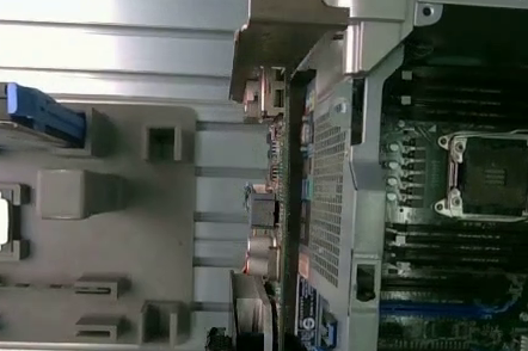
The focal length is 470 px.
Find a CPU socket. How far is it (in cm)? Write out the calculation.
Location: (493, 167)
Endpoints: (489, 220), (493, 134)
Apparent size = √((493 − 489)² + (220 − 134)²) = 86 px
Physical size ≈ 7.3 cm
Distance from the camera = focal length × physical size ÷ apparent size = 470 × 7.3 ÷ 86 = 39.9 cm
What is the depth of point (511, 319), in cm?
40.7
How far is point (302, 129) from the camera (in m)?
0.391
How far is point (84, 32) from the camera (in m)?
0.407
